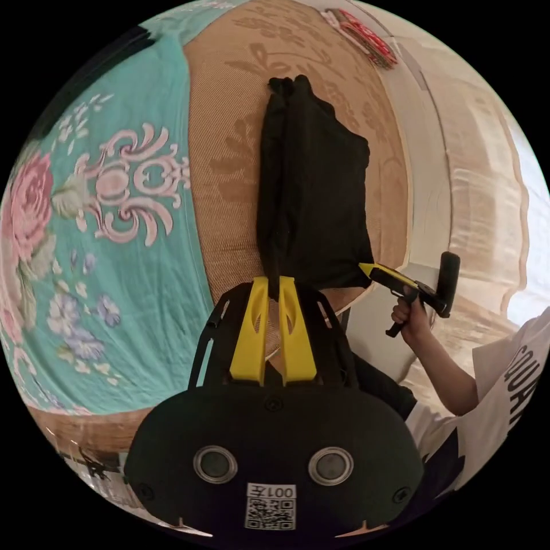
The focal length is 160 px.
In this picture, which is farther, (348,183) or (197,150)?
(348,183)

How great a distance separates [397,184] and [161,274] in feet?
3.239

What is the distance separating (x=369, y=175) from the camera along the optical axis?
421 millimetres

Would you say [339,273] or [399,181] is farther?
[399,181]

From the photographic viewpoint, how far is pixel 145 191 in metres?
0.131

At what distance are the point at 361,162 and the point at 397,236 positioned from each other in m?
0.520

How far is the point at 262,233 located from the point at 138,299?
0.187 metres

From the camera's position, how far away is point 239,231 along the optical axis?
0.711 ft

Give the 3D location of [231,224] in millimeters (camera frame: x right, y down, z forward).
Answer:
(-64, -75, 208)

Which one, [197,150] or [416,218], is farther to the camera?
[416,218]

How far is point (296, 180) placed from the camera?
236 millimetres

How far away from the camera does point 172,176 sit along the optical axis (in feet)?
0.484

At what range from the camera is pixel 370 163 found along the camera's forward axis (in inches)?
16.42

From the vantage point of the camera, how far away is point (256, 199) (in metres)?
0.223

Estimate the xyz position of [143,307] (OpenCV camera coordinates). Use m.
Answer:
(-0.162, 0.034, 0.153)

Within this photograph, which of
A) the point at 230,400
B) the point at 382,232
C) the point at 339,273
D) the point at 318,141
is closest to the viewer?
the point at 230,400

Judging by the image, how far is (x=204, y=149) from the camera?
16.0 cm

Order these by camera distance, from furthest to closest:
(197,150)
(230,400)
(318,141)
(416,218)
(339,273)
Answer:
(416,218) → (339,273) → (318,141) → (197,150) → (230,400)

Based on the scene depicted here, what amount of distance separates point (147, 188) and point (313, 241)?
0.272 meters

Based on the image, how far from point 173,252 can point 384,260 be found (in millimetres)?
722

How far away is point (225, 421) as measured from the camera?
0.131 ft

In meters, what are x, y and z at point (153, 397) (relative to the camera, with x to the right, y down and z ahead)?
(-0.199, 0.187, 0.167)

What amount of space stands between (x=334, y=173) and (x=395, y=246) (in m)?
0.611
